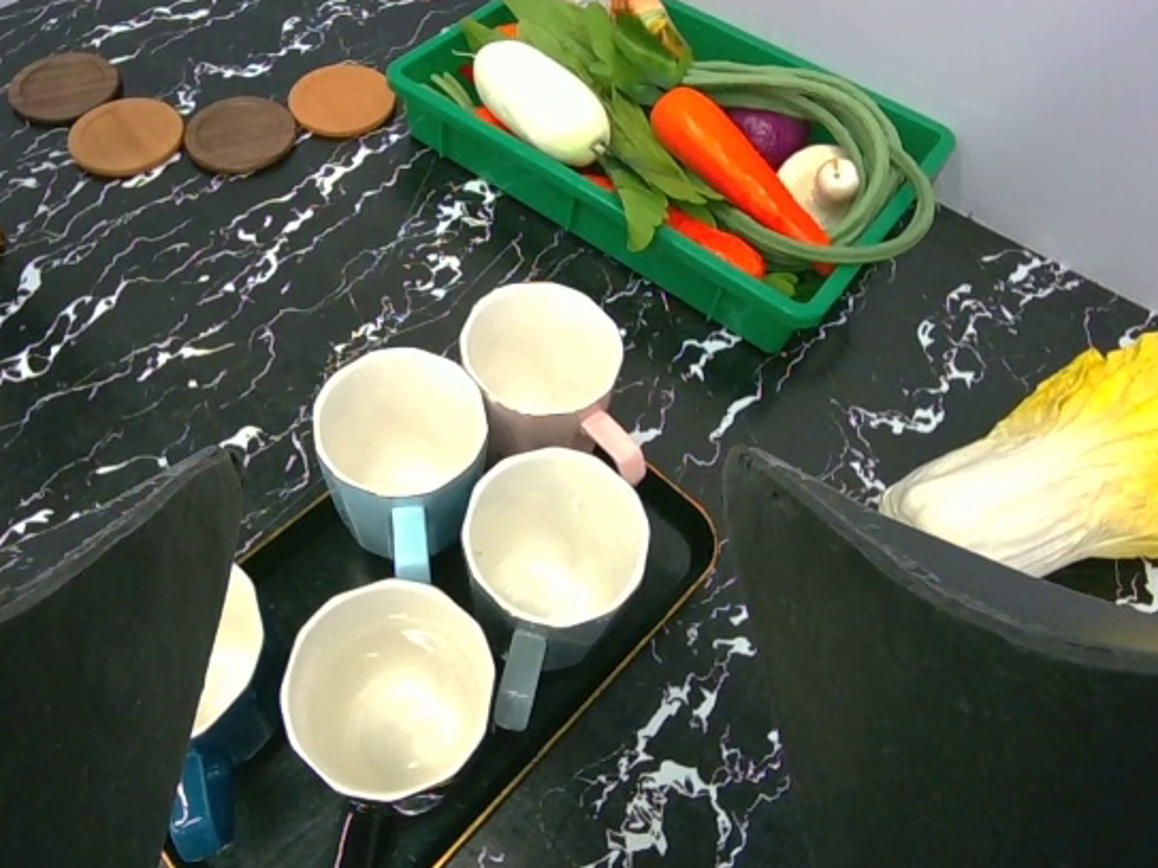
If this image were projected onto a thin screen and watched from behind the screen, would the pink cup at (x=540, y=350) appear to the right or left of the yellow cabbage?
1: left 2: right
2

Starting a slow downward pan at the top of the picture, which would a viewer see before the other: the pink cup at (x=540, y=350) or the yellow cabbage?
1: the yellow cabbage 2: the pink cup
2

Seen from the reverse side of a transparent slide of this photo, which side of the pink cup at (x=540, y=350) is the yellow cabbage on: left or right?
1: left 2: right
1

